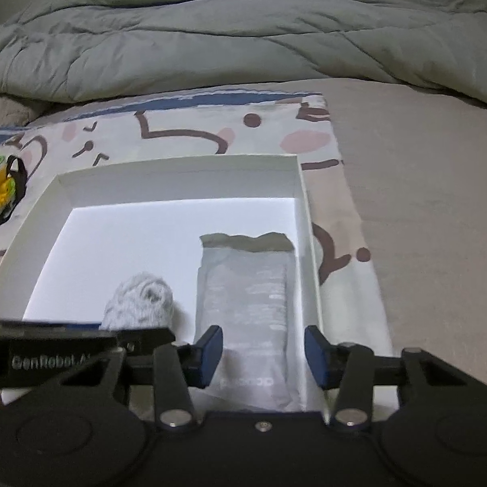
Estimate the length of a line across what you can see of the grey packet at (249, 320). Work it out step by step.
Real size ≈ 6.5 cm
Opposite edges: (196, 319), (289, 321)
Size in the image = √((289 − 196)² + (321 − 319)²) = 93 px
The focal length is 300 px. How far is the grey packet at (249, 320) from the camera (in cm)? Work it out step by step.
Distance from the camera = focal length × real size / size in the image = 300 × 6.5 / 93 = 21.0 cm
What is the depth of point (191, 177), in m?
0.285
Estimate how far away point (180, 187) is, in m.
0.292
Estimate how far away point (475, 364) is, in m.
0.196
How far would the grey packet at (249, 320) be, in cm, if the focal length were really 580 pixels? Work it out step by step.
Distance from the camera = focal length × real size / size in the image = 580 × 6.5 / 93 = 40.5 cm
